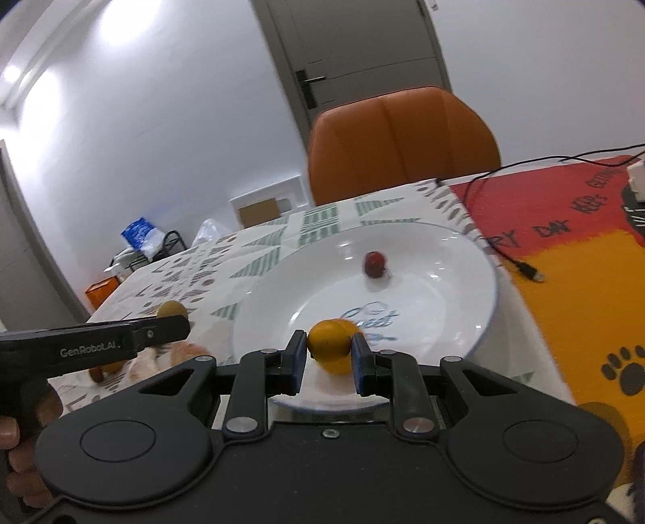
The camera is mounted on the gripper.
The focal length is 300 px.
Please identify which of the orange near x=330, y=339 and the spot at pixel x=527, y=109 is nearest the camera.
The orange near x=330, y=339

Please give distance of the spot at pixel x=193, y=102 from the orange near x=330, y=339. Measure in centimeters.
Around 183.6 cm

Distance of the spot at pixel x=213, y=190 from the lens, in centimeters?
Around 172.9 cm

distance camera the spot at pixel x=154, y=157
Measure in centimeters.
Around 160.7 cm

Please compare the spot at pixel x=501, y=423 and the spot at pixel x=188, y=34 and say which is nearer to the camera.
The spot at pixel x=501, y=423

What distance is the spot at pixel x=231, y=285 from the camera at, in centimeters?
Around 36.7 cm

Under 300 cm from the camera, the spot at pixel x=193, y=102? Return a boolean.
True

How far does the spot at pixel x=188, y=34 sit from the spot at pixel x=154, y=157, in centimeters?
Around 82.3 cm

